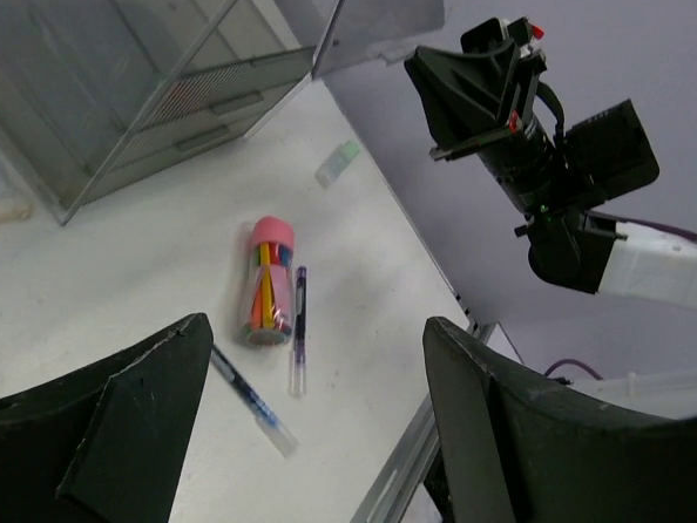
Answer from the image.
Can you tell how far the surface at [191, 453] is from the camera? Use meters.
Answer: about 0.331 meters
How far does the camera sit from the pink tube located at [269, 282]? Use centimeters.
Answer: about 40.8 centimeters
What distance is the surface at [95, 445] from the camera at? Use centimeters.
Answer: about 7.7 centimeters
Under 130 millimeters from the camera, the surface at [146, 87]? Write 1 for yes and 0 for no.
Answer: 0
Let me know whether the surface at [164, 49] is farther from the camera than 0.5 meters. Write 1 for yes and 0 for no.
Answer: 0
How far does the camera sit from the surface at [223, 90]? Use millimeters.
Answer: about 315 millimeters
